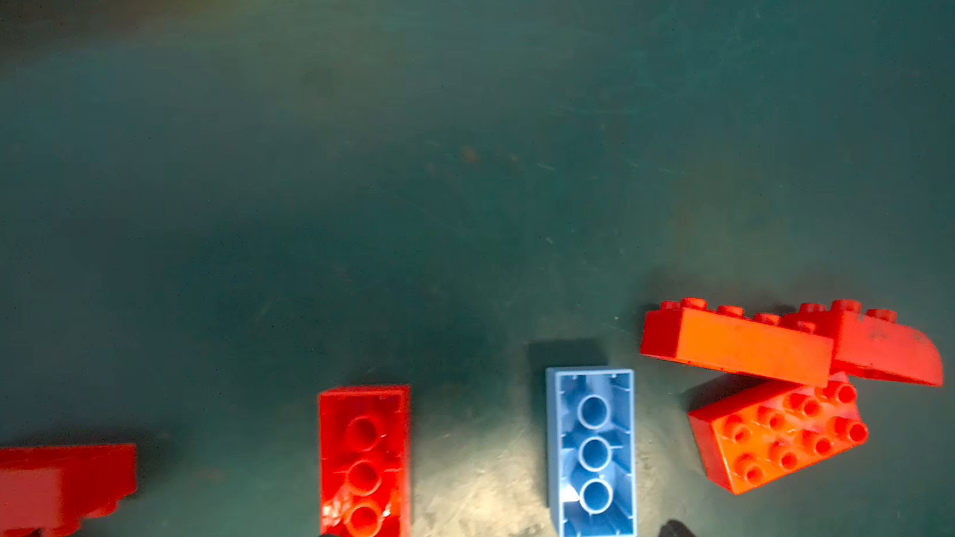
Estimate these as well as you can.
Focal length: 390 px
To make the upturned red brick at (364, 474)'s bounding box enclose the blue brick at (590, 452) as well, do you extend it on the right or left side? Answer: right
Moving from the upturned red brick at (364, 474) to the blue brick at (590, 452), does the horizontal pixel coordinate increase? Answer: yes
